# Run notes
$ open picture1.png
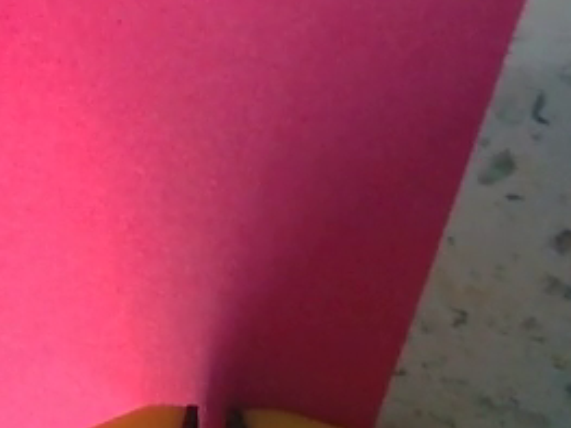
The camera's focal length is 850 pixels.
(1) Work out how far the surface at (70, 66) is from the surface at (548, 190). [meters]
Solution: 0.046 m.
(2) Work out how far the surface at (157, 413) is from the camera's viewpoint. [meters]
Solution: 0.087 m.
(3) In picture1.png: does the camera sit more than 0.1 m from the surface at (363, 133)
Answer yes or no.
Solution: No.
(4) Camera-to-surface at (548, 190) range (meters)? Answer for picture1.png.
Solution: 0.070 m.
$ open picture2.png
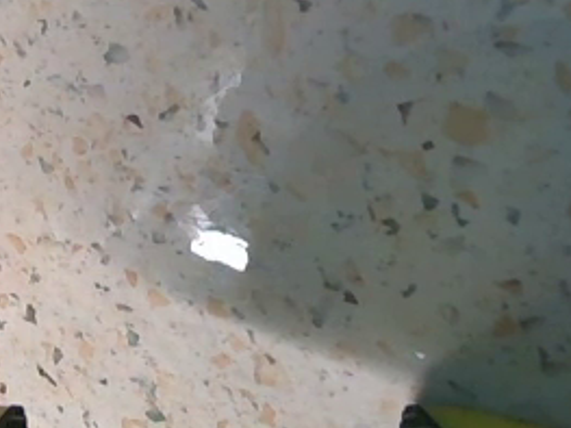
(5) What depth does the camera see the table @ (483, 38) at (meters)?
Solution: 0.077 m.
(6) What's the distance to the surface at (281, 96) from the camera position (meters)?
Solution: 0.090 m.
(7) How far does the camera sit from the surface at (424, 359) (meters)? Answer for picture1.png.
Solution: 0.081 m.
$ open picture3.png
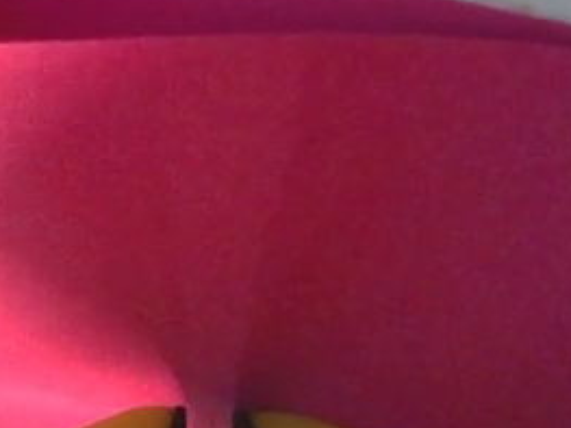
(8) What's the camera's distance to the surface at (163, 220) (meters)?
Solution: 0.080 m.
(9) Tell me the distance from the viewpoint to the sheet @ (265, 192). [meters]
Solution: 0.073 m.
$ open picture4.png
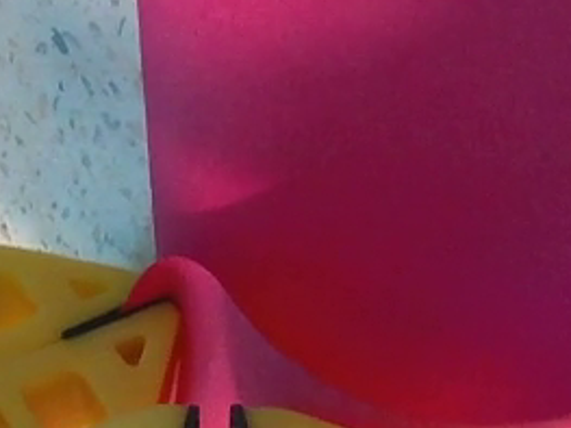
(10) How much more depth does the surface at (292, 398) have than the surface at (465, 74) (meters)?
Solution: 0.038 m.
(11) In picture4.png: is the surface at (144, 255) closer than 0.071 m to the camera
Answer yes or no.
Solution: No.
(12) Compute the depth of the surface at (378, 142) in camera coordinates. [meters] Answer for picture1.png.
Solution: 0.074 m.
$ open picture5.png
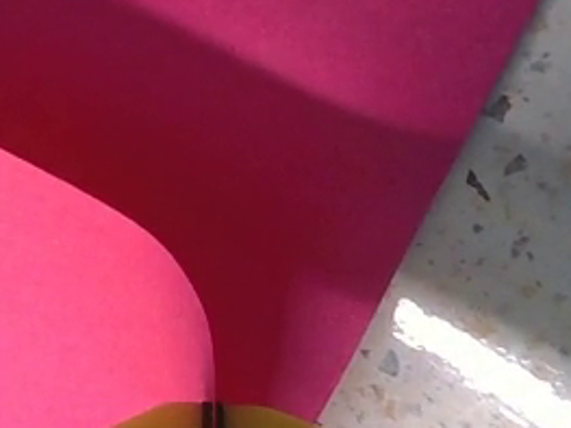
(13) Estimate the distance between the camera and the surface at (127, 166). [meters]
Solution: 0.120 m.
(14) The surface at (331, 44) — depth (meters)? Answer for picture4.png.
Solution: 0.108 m.
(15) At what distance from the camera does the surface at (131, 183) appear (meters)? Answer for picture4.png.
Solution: 0.144 m.
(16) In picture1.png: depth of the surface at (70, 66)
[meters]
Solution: 0.084 m.
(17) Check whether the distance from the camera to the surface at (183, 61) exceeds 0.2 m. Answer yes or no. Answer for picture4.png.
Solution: No.
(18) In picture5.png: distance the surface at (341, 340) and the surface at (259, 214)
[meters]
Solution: 0.021 m.
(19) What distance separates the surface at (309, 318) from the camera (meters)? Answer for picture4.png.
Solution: 0.128 m.
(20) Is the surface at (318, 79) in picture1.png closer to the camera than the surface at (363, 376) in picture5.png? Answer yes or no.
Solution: Yes.
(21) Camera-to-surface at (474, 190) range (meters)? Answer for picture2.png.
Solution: 0.083 m.
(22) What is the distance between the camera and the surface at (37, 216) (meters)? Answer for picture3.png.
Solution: 0.086 m.
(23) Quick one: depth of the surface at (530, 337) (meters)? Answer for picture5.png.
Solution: 0.113 m.
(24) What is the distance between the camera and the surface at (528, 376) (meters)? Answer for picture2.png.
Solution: 0.087 m.
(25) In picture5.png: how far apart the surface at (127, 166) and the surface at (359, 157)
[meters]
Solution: 0.033 m.
